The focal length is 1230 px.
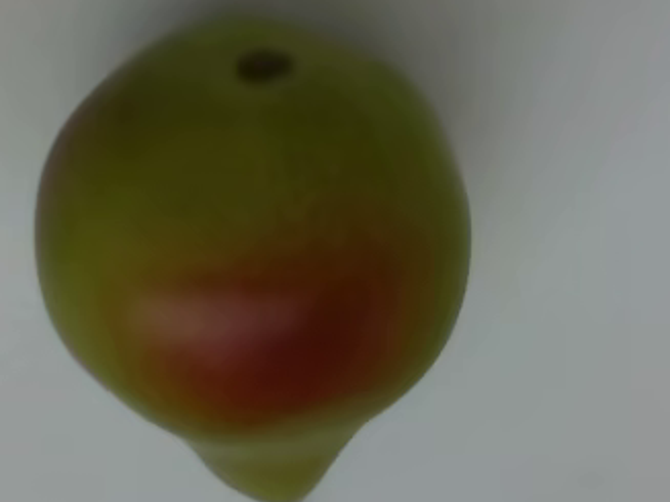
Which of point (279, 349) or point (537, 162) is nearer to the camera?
point (279, 349)

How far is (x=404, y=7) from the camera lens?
8.87 inches

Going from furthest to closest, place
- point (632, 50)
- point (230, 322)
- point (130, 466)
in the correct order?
point (130, 466)
point (632, 50)
point (230, 322)

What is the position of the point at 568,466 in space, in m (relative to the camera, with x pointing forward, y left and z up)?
(0.262, -0.047, -0.044)

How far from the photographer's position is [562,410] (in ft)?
0.84

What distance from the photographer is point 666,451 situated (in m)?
0.26

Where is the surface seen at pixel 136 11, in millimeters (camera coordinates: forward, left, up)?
(226, 37, 45)

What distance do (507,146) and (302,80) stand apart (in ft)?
0.23

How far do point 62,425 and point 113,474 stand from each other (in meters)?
0.01

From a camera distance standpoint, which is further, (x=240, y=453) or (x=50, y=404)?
(x=50, y=404)

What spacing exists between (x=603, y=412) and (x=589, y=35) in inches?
3.05

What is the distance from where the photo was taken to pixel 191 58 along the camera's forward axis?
18.1 centimetres

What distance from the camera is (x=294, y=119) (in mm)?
173

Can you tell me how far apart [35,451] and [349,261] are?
0.12 meters

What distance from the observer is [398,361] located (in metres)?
0.18

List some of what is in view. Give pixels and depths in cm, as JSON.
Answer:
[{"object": "red-blushed green pear", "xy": [253, 253], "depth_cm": 16.8}]

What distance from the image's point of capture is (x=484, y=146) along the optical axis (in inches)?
9.26

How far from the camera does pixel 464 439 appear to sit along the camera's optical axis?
26.0 centimetres
